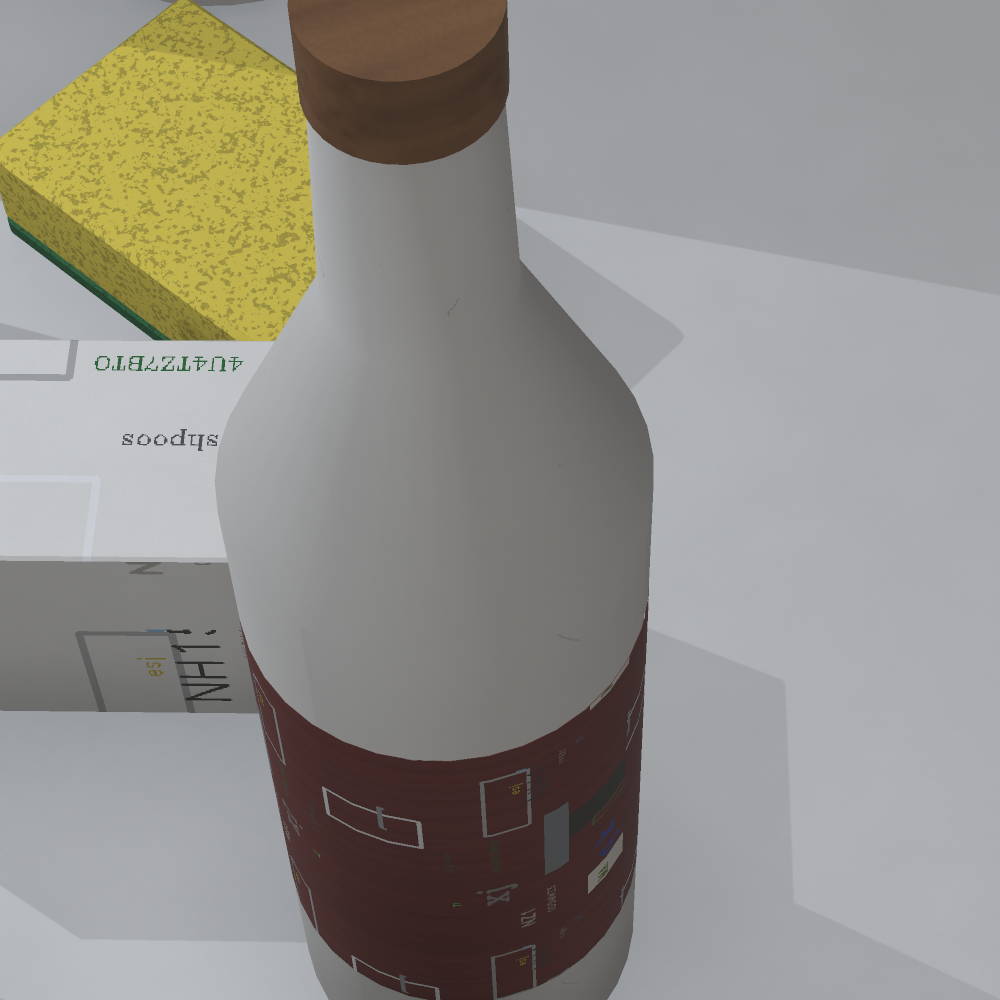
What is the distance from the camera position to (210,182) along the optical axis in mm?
689

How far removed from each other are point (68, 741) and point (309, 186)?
0.158 m

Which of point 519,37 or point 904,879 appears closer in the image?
point 904,879

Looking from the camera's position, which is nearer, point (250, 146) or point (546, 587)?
point (546, 587)

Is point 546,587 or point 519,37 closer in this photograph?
point 546,587

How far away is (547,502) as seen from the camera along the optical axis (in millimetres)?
426

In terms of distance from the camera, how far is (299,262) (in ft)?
2.211

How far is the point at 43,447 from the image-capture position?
0.600 metres

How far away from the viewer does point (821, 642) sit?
25.56 inches

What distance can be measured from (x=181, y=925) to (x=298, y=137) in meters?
0.213

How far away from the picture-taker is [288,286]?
2.197ft

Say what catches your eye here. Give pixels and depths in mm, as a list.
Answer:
- bottle (440, 545): 422 mm

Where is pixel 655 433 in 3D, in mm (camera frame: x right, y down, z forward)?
(40, -17, 684)

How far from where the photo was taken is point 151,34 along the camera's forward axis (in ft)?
2.357

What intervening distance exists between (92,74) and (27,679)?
0.177 metres

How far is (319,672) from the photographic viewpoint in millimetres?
450

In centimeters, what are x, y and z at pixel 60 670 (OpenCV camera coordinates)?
(-10.4, 4.0, 62.5)

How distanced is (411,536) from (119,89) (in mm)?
321
